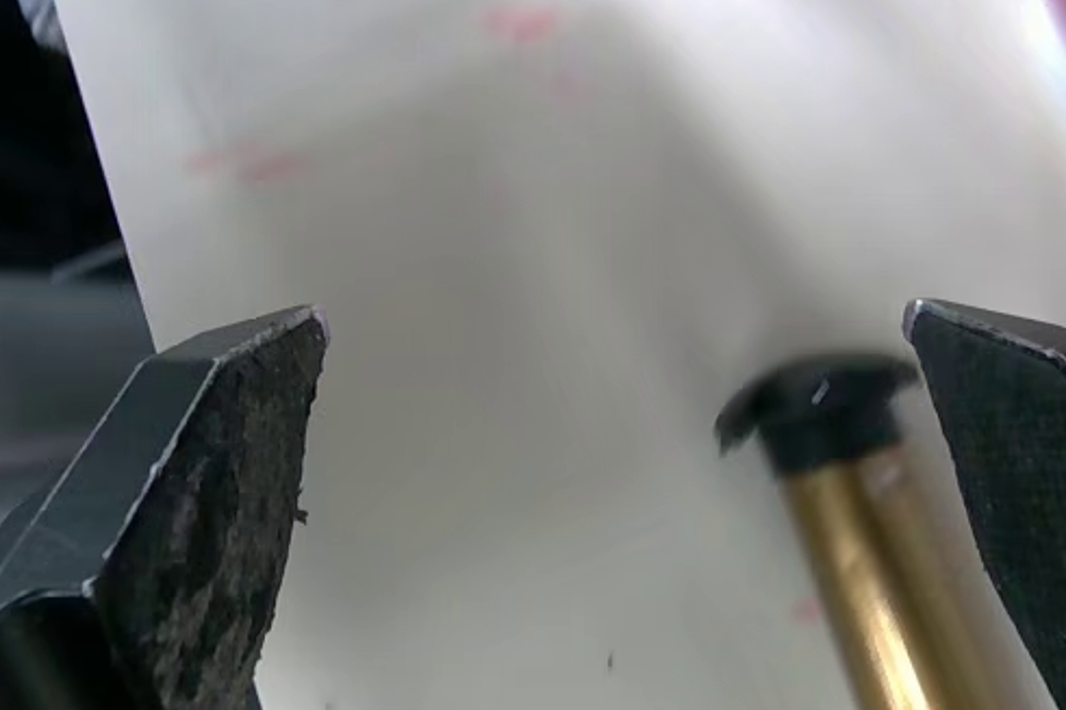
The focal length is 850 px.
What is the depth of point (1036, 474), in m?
0.077
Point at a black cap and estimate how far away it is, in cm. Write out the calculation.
Position in the image: (817, 413)
Edges: (805, 358), (831, 464)
Size in the image = sqrt((831 - 805)**2 + (464 - 358)**2) = 109 px
Actual size ~ 2.6 cm
Depth = focal length * actual size / size in the image = 850 * 2.6 / 109 = 20.3 cm
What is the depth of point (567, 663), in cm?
19.0
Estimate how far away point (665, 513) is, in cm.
19.8
